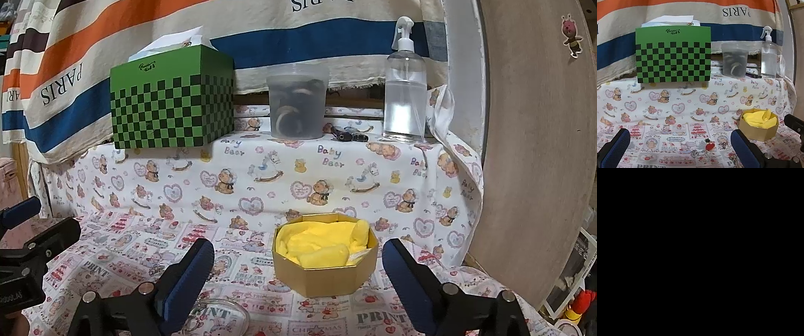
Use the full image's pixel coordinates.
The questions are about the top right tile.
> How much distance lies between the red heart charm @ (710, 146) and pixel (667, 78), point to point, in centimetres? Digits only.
18.7
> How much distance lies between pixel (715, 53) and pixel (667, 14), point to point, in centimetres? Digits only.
21.1
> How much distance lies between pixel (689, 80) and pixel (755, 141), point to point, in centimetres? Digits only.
23.4
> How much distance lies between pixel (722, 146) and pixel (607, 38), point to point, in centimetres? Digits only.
38.8
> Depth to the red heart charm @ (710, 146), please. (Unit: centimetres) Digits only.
24.8
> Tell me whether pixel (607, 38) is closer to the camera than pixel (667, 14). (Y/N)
Y
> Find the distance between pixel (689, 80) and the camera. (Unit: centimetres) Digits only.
27.7
